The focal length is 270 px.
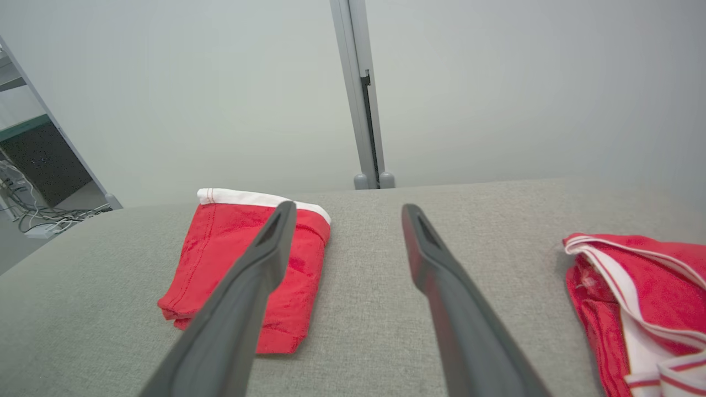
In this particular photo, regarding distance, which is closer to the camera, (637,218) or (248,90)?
(637,218)

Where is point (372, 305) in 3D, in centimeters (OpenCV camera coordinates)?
(1.9, 10.2, 24.7)

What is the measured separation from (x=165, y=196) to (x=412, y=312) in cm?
99.4

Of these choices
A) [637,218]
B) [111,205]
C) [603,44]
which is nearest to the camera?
[637,218]

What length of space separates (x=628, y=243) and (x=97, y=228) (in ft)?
2.596

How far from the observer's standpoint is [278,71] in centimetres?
62.3

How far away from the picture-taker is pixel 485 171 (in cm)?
66.1

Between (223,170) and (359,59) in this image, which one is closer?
(359,59)

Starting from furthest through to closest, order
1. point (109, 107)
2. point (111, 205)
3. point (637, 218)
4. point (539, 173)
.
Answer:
point (111, 205), point (109, 107), point (539, 173), point (637, 218)

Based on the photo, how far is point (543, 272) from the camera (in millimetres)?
247

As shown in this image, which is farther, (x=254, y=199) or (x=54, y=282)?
(x=54, y=282)

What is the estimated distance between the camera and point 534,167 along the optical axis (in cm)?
62.9

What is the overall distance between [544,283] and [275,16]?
0.650 metres

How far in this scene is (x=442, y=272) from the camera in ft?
0.248

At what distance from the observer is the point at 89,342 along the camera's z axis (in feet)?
0.873

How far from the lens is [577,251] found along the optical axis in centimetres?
21.7

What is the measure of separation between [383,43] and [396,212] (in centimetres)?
38.2

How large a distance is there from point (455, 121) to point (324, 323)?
0.532 meters

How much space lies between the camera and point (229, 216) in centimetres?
31.2

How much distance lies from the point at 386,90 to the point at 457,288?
594mm

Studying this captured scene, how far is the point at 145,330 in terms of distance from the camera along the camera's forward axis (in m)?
0.267

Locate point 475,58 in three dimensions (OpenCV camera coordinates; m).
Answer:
(0.246, -0.271, 0.534)

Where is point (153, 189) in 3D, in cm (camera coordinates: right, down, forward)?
(-69.5, -1.6, 93.0)
